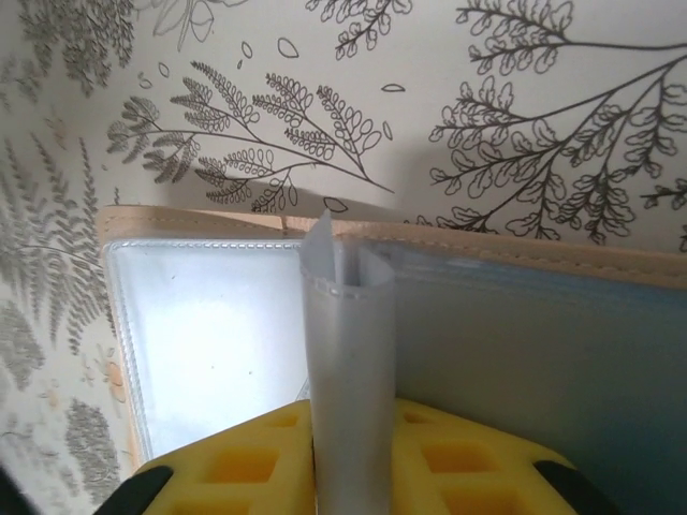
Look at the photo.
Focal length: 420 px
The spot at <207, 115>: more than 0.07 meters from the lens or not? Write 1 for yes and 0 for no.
1

